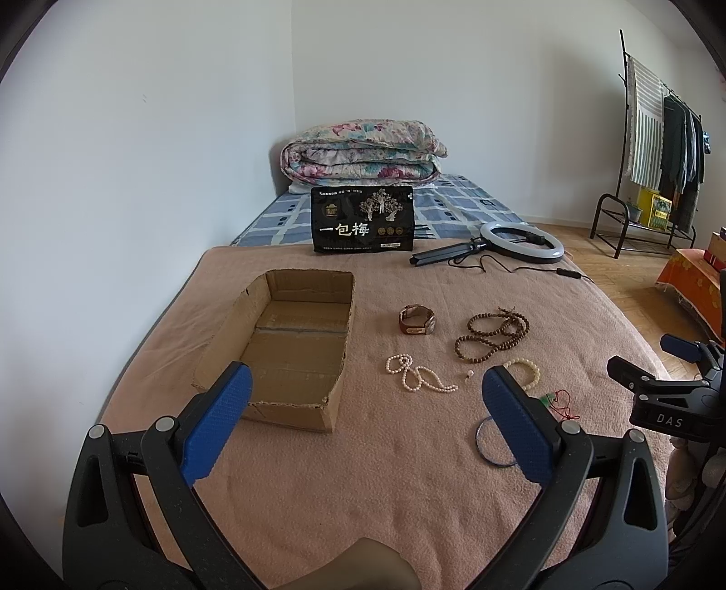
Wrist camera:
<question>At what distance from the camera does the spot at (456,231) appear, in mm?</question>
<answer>786 mm</answer>
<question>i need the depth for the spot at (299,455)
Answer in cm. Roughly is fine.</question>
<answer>26 cm</answer>
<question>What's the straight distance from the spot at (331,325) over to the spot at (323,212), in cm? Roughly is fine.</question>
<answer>29 cm</answer>
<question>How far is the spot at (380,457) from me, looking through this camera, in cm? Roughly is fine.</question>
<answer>26 cm</answer>
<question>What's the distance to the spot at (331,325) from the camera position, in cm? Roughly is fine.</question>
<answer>44 cm</answer>
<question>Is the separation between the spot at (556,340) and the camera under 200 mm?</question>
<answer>no</answer>
